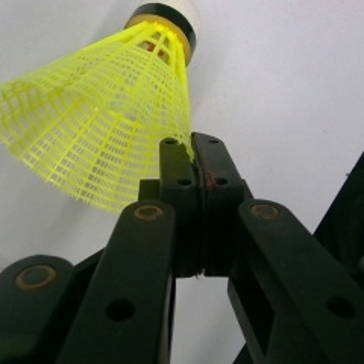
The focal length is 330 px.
viewer distance to the shuttlecock at pixel [100, 128] ... 127 mm.
the spot at pixel [208, 22] observed depth ... 163 mm.
the spot at pixel [171, 248] ↔ the shuttlecock at pixel [100, 128] distance ... 75 mm.
viewer distance to the spot at pixel [171, 248] ... 67 mm.
distance the spot at pixel [266, 341] to the spot at pixel [226, 85] ... 130 mm.
